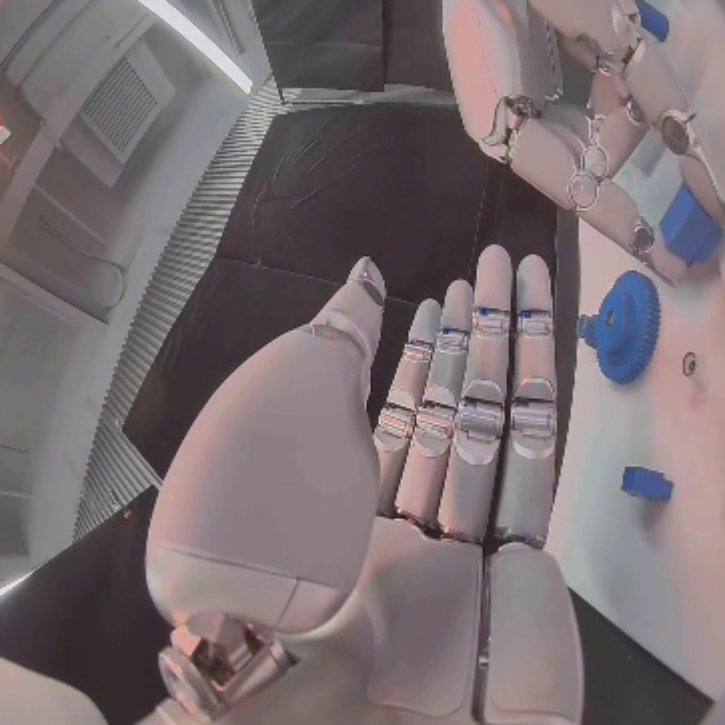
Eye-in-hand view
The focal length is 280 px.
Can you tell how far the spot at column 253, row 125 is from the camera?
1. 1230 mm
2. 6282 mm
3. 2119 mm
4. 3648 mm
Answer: 1
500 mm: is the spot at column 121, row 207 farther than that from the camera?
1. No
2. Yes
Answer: 2
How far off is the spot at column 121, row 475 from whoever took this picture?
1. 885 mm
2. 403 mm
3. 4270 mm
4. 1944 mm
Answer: 1
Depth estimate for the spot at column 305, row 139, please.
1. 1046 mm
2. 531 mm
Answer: 1
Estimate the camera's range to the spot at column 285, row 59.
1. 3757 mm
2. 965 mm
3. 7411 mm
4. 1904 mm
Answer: 2
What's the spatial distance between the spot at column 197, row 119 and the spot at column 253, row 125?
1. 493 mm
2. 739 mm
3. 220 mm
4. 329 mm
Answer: 1
